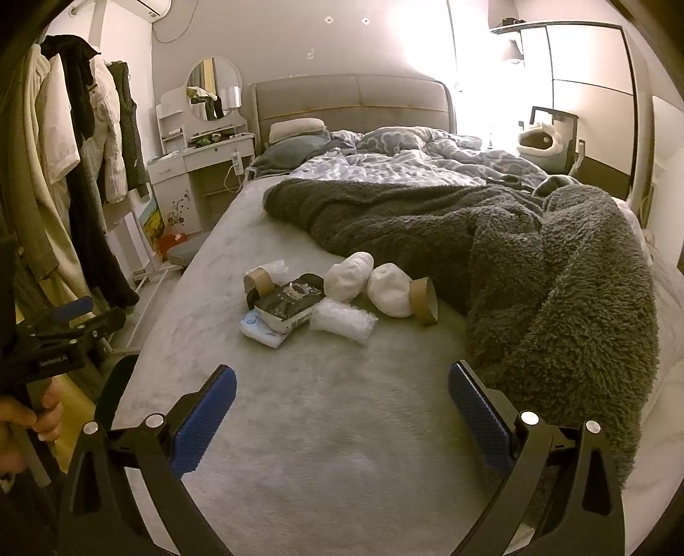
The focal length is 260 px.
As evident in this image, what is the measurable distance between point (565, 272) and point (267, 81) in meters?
2.053

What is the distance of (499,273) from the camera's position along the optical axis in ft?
0.569

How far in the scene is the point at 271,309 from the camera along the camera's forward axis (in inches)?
11.03

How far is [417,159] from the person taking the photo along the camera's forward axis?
0.993m

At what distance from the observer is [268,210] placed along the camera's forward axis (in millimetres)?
595

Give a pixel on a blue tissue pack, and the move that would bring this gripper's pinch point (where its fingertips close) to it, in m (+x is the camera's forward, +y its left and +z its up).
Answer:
(261, 330), offset (0.146, 0.089, -0.011)

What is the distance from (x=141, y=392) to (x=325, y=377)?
21.9cm

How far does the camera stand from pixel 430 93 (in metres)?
1.526

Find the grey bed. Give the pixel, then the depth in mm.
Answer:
[342,428], 193 mm

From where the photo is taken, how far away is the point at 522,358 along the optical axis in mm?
119

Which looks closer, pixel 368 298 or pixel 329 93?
pixel 368 298

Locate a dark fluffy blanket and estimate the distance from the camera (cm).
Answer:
(535, 265), 16.1 cm

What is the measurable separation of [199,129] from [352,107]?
43.71 inches

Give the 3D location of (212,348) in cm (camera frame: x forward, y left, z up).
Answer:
(27.6, 15.1, -7.2)

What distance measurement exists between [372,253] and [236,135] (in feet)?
5.308

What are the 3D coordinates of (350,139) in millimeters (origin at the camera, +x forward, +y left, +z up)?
(1337, -51, 847)

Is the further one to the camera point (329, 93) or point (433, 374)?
point (329, 93)

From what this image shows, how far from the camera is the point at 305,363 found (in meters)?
0.252

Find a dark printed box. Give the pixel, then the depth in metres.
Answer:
[287,305], 0.285 metres

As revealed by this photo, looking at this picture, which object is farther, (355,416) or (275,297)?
(275,297)

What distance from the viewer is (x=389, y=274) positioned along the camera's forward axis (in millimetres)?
288

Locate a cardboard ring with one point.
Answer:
(424,300)
